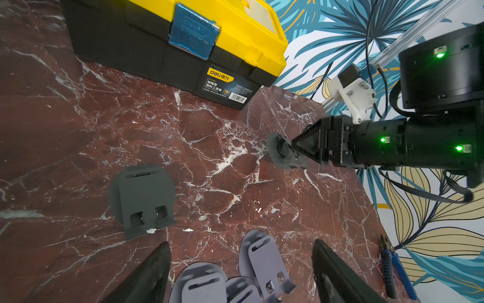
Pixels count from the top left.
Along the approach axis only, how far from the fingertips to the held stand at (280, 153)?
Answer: 267 mm
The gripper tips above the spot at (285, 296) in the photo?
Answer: yes
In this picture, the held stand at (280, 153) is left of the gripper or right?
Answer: right
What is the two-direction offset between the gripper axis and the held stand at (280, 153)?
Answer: 85 mm right, 85 mm down
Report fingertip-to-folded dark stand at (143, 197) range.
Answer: 187 mm
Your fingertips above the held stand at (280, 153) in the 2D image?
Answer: no
